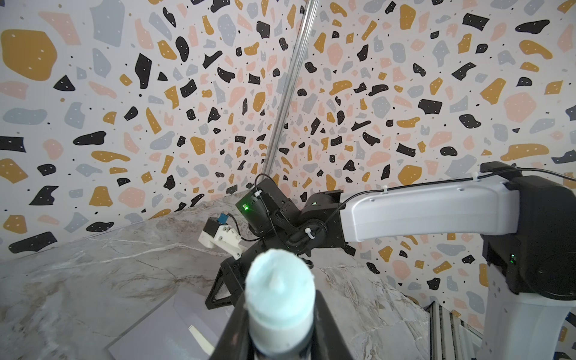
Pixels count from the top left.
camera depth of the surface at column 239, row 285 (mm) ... 304
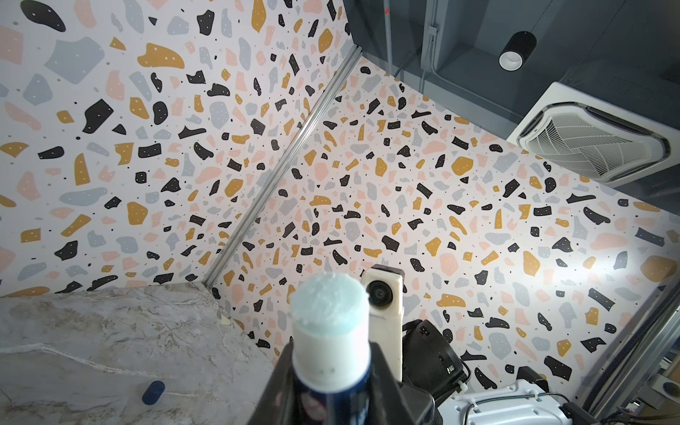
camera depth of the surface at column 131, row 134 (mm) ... 457
